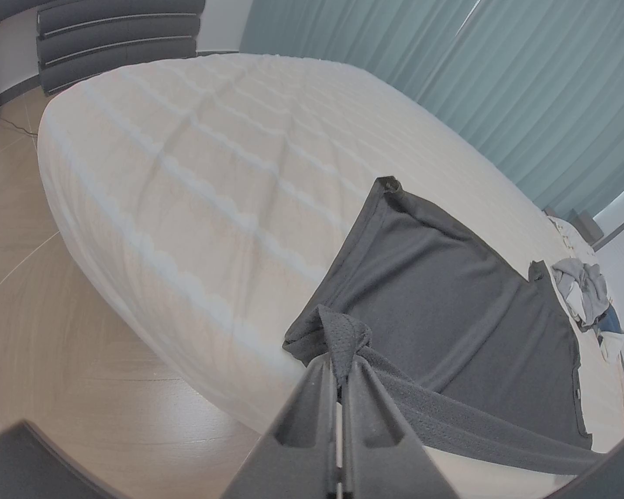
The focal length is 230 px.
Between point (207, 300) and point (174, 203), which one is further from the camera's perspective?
point (174, 203)

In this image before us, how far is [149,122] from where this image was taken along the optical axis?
9.10 inches

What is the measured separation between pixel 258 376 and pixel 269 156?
24.0 cm

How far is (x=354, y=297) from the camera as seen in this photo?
0.197m

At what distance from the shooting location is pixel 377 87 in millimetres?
865

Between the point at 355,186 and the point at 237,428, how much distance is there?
0.552 meters

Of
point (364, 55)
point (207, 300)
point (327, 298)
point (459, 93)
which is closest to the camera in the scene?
point (207, 300)

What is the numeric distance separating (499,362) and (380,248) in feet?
0.700

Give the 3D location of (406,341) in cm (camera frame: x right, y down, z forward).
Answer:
(8.5, 8.5, 18.8)

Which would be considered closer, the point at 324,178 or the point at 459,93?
the point at 324,178

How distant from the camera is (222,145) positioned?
0.254 m

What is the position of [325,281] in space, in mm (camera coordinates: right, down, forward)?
(12, 29, 201)

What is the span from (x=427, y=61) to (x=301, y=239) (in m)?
1.650

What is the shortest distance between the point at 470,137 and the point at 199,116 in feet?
5.440

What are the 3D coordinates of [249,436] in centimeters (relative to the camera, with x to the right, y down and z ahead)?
(-15.0, 42.1, 42.2)

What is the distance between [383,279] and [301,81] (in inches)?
21.73

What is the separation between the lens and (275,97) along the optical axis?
391 millimetres

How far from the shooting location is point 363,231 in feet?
0.836

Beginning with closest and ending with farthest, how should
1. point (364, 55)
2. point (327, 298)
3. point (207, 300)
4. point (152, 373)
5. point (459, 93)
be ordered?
point (207, 300)
point (327, 298)
point (152, 373)
point (459, 93)
point (364, 55)

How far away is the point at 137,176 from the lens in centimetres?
18.9

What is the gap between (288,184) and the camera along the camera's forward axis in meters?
0.258

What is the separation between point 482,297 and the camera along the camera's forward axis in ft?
0.862
